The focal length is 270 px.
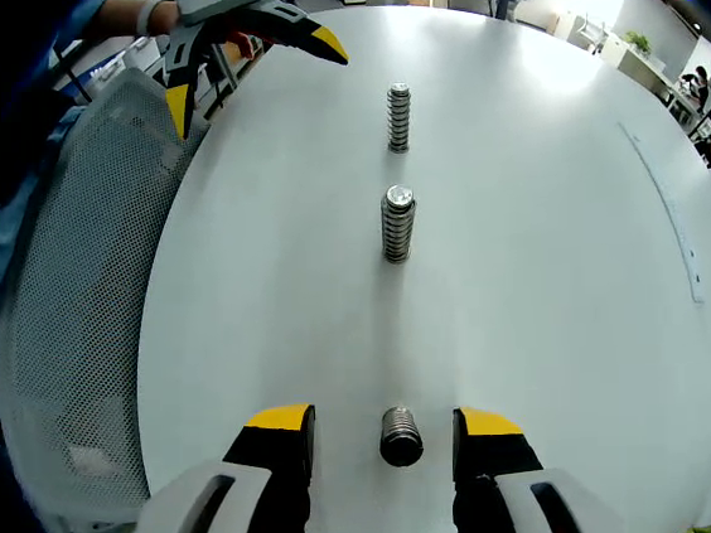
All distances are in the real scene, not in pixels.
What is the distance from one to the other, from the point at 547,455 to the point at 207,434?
0.225 m

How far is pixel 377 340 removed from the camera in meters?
0.148

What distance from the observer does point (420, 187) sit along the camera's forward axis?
0.607 feet

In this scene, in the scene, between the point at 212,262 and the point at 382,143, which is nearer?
the point at 212,262

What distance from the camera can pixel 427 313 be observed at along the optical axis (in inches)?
5.95

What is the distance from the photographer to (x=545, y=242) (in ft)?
0.521

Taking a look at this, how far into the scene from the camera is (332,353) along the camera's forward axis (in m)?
0.148

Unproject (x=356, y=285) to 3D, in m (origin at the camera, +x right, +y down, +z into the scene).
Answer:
(0.000, 0.012, 0.162)

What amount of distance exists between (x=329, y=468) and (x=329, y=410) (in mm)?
37

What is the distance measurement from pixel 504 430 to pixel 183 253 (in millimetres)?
238

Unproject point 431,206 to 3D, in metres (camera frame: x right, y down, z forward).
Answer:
(0.053, -0.043, 0.178)

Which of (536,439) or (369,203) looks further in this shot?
(369,203)

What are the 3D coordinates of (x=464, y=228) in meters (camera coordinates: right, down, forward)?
(0.073, -0.026, 0.169)

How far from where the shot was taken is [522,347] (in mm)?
135

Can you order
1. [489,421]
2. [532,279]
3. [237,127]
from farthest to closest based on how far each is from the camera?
[237,127] > [532,279] > [489,421]

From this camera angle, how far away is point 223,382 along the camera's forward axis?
5.80 inches

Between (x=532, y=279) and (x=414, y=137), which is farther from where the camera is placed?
(x=414, y=137)

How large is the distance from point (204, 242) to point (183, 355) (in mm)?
89

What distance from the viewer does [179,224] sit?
0.201 meters

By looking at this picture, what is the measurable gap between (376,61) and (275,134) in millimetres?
178

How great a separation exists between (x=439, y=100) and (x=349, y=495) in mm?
338

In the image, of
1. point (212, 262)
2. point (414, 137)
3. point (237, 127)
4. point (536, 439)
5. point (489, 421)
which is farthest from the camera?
point (237, 127)

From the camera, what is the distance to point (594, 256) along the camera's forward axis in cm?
14.9
